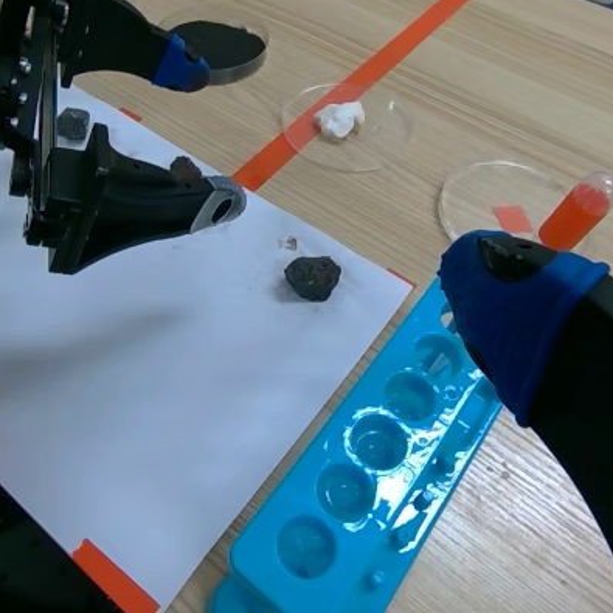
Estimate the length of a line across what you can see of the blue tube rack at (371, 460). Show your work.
Real size ≈ 6.1 cm
Edges: (314, 439), (430, 528)
Size in pixels = √((430 - 314)² + (528 - 439)²) = 146 px
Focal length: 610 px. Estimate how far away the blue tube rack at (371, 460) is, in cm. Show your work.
Distance = focal length · real size / size in pixels = 610 · 6.1 / 146 = 25.5 cm
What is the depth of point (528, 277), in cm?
9.1
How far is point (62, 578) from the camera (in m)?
0.251
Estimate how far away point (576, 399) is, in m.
0.083
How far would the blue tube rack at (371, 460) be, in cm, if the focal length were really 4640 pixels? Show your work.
Distance = focal length · real size / size in pixels = 4640 · 6.1 / 146 = 193.9 cm
